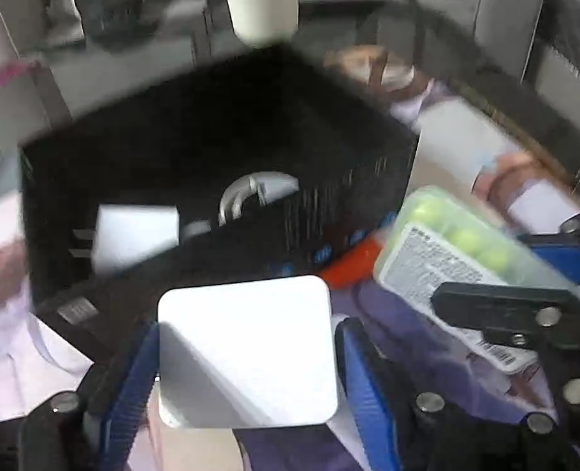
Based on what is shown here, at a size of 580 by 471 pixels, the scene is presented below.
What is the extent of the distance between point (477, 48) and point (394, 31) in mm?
101

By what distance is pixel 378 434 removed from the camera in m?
0.082

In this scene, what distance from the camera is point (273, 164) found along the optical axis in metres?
0.254

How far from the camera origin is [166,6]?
2.207 ft

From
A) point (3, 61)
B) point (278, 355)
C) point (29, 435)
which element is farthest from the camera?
point (3, 61)

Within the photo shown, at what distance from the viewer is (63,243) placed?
0.174 metres

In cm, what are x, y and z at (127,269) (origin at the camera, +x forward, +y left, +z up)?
(12.7, 5.6, -1.2)

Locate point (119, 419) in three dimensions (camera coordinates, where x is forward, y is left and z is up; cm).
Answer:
(7.8, 3.9, -4.3)

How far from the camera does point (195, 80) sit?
0.695 ft

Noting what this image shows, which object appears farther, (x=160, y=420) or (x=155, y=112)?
(x=155, y=112)

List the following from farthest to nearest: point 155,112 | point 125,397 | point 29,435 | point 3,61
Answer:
1. point 3,61
2. point 155,112
3. point 125,397
4. point 29,435

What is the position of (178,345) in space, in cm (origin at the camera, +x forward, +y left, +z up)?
(11.7, 3.4, -3.5)

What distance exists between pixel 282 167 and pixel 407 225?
0.132 meters

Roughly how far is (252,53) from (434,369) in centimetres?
20.3

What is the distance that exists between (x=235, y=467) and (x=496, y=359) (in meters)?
0.118

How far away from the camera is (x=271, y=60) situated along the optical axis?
229 mm

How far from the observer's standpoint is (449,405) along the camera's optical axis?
0.081m

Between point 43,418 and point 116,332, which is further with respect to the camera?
point 116,332

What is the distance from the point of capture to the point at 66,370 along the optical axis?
0.175 meters

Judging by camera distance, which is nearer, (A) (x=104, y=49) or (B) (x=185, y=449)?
(B) (x=185, y=449)

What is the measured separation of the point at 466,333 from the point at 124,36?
52.0 centimetres

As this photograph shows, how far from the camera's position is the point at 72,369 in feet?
0.574

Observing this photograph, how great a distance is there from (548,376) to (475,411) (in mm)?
93
